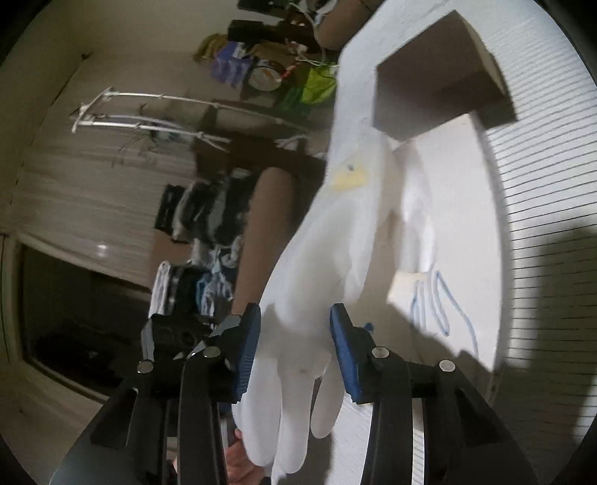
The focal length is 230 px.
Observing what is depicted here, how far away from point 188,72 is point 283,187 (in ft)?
4.935

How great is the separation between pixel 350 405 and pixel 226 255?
769mm

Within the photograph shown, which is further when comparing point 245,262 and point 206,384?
point 245,262

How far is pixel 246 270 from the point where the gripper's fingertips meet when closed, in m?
0.652

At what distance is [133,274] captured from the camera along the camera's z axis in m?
1.189

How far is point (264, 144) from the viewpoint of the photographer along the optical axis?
0.800 meters

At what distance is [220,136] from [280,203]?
446mm

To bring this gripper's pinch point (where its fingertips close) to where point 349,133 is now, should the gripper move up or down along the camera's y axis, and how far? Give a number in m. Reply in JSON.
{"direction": "up", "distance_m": 0.192}

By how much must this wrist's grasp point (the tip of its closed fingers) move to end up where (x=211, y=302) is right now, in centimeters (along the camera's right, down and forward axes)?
(-29.7, 16.2, 65.1)

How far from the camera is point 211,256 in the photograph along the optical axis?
93.3 centimetres

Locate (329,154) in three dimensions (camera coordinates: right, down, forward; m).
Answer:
(0.057, -0.149, 0.344)

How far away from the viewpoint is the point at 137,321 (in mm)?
2475

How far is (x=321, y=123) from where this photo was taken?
3.628 feet

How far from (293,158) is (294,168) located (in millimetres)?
44

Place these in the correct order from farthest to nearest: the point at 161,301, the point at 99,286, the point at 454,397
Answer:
the point at 99,286, the point at 161,301, the point at 454,397

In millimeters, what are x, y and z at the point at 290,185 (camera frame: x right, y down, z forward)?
(-11, -215, 784)

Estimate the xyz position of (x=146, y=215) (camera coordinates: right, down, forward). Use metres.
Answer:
(-0.922, -0.204, 1.220)

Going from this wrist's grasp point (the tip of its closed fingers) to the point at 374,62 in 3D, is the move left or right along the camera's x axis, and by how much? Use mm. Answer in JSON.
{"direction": "right", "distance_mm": 110}

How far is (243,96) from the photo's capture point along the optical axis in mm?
1437

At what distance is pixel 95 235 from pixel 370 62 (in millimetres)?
1633

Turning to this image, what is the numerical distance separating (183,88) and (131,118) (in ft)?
2.438

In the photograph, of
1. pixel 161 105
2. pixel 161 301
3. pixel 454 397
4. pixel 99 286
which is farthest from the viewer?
pixel 99 286

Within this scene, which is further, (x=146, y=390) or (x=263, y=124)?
(x=263, y=124)

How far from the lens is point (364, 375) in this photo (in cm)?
7.1

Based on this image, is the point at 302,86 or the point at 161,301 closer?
the point at 161,301

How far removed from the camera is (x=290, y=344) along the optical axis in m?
0.124

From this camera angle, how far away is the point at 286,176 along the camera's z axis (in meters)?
0.783
